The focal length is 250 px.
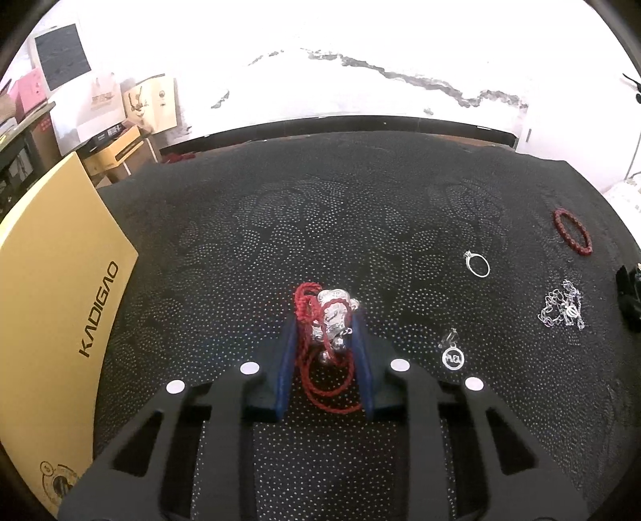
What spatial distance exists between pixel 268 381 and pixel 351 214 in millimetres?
140

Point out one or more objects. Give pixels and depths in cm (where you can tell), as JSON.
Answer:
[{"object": "tan KADIGAO box", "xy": [56, 289]}, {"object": "silver ring", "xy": [477, 265]}, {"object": "black dotted cloth", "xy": [321, 209], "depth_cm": 19.2}, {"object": "small pendant", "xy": [453, 355], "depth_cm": 11.3}]

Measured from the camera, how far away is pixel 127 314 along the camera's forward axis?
0.138m

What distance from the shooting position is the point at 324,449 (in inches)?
3.54

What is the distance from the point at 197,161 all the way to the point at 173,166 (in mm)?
42

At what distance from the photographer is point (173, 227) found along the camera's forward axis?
195 mm

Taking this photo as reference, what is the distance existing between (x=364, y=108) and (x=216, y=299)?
1425 millimetres

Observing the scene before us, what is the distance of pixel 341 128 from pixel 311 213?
1338mm

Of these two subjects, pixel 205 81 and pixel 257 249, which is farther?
pixel 205 81

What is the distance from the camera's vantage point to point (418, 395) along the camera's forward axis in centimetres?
6.3

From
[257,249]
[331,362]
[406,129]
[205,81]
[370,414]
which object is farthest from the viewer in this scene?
[406,129]

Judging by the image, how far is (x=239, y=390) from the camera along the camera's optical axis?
2.63 inches

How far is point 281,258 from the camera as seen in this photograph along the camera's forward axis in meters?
0.163

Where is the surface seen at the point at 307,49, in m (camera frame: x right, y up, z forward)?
(-0.069, 1.092, 0.934)

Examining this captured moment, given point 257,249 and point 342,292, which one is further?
point 257,249

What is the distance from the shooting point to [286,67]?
100.5 cm

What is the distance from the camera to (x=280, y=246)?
17.0 cm

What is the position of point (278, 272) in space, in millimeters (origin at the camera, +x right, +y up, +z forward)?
(-27, -8, 156)
